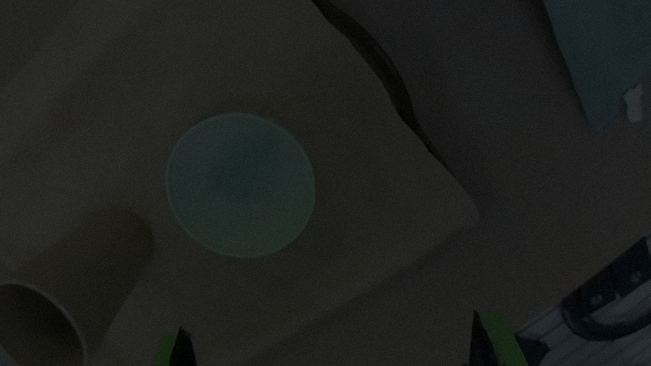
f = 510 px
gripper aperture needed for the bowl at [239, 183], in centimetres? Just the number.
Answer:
11.5
